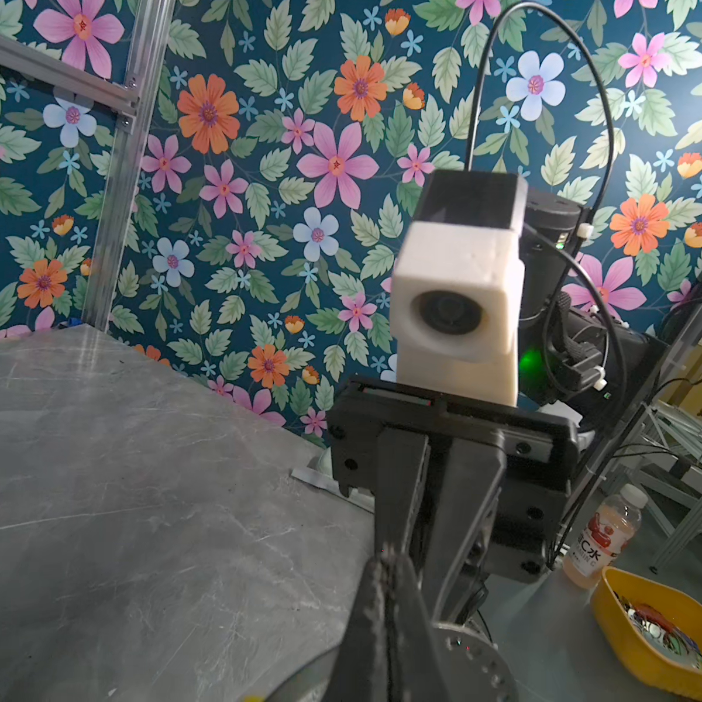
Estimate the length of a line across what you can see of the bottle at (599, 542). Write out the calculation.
Real size: about 20.0 cm
Edge pixels: (572, 581), (639, 488)
Size in the image = sqrt((639 - 572)^2 + (581 - 488)^2) = 115 px
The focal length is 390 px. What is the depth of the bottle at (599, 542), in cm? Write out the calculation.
Distance = focal length * real size / size in the image = 390 * 20.0 / 115 = 67.8 cm
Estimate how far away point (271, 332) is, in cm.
79.0
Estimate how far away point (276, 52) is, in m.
0.659
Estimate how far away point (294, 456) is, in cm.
70.2
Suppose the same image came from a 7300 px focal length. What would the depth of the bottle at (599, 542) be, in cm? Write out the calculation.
Distance = focal length * real size / size in the image = 7300 * 20.0 / 115 = 1269.6 cm
